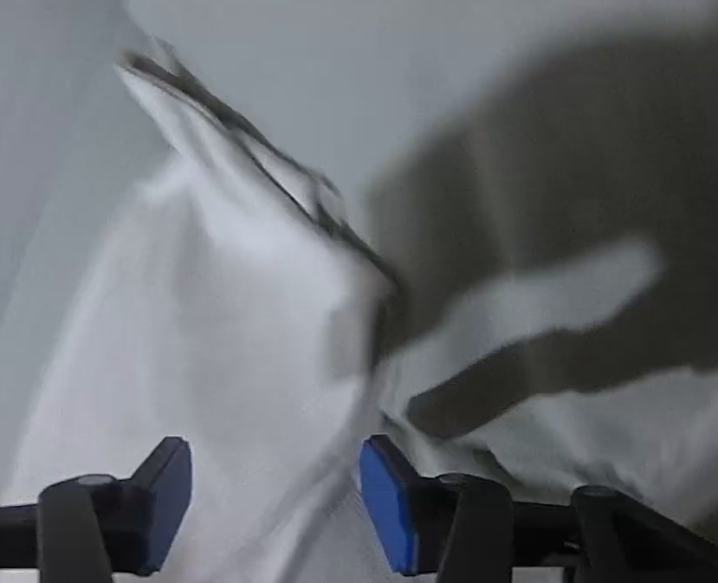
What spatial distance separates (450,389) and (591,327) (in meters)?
0.049

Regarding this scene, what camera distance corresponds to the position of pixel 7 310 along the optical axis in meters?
0.657

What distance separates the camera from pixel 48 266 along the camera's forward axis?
1.821 feet

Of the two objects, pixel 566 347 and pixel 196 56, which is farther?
pixel 196 56

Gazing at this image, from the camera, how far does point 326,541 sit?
0.682ft

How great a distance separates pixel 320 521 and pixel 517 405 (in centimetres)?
8.1

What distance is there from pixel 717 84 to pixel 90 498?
5.30 inches

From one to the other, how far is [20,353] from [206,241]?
1.303 ft

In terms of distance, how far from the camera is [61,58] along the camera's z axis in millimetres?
593

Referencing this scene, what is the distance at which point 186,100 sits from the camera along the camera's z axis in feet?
0.995

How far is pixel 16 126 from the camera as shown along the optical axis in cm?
61.9

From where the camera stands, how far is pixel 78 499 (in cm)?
8.3

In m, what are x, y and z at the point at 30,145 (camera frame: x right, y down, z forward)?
(-0.356, -0.163, 0.631)

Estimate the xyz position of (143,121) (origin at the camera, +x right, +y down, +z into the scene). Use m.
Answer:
(-0.153, -0.124, 0.436)

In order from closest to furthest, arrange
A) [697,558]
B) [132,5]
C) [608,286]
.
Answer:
[697,558], [608,286], [132,5]

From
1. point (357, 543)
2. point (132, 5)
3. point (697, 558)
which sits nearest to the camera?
point (697, 558)

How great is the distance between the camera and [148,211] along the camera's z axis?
1.192ft

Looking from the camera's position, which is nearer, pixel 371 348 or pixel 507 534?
pixel 507 534

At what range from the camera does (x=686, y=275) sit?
13.8cm

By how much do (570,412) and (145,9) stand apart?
0.414 meters

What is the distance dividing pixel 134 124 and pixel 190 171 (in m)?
0.167

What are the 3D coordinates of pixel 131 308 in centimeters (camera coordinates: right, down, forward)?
(-12.7, 1.0, 34.5)

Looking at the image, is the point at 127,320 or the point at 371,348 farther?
the point at 127,320
